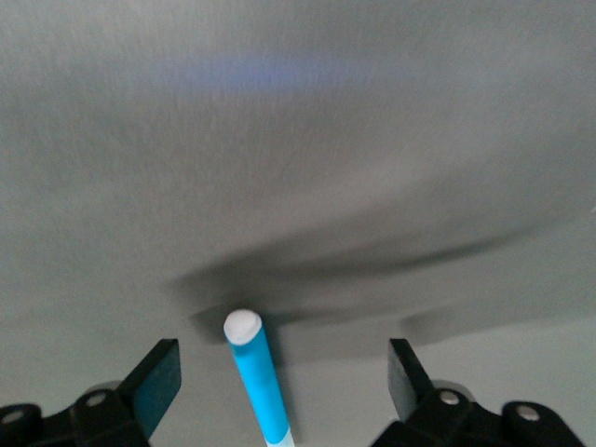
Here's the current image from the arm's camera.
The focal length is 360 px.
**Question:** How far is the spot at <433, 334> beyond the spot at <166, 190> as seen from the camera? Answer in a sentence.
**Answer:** I'd say 4.0 cm.

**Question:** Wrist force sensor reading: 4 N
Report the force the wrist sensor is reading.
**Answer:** 4 N

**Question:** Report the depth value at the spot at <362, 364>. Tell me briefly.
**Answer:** 16.2 cm, roughly.

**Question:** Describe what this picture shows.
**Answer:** A blue cylinder with white ends, which looks like a marker, lies between two dark gripper fingers on a plain grey surface with soft shadows.

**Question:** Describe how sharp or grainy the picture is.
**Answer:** Slightly soft and grainy.

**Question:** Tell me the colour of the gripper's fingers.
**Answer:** The gripper's fingers are black.

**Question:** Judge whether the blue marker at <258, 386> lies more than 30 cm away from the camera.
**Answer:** No.

